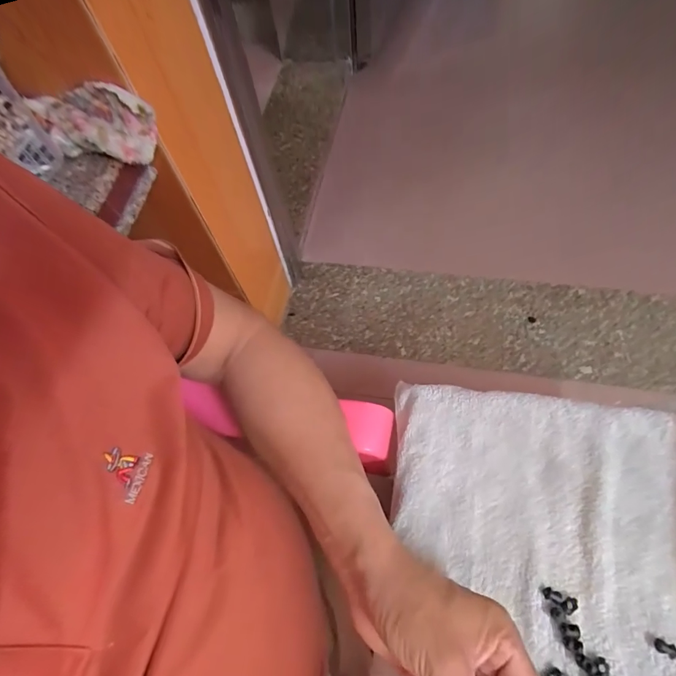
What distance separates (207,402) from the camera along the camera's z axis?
0.420 m

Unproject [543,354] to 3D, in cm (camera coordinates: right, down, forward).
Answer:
(46.0, 3.8, 93.5)

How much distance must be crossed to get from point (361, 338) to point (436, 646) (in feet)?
2.551

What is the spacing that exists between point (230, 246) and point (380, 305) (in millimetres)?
434

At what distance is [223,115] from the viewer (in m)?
0.569

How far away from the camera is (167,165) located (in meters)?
0.507

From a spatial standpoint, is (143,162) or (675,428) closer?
(675,428)

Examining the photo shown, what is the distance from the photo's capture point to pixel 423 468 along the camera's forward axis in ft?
1.199

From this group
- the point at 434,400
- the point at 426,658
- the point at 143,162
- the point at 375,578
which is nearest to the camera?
the point at 426,658

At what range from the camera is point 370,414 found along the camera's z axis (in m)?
0.394

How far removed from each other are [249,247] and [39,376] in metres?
0.569

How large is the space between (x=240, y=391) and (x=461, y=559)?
0.744 feet

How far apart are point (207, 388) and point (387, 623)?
0.857 ft

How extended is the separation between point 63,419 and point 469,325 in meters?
0.895

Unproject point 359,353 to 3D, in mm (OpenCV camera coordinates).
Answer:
(50, 35, 982)

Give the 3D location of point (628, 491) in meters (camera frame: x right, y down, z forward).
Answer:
(0.239, 0.126, 0.344)

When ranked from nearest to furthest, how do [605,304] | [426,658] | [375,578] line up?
[426,658] < [375,578] < [605,304]

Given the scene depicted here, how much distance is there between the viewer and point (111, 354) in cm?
23.3

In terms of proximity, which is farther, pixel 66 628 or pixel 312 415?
pixel 312 415

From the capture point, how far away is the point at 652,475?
0.347 m

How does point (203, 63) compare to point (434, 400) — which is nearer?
point (434, 400)

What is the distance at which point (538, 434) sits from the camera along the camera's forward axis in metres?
0.370

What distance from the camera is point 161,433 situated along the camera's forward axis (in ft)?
0.821
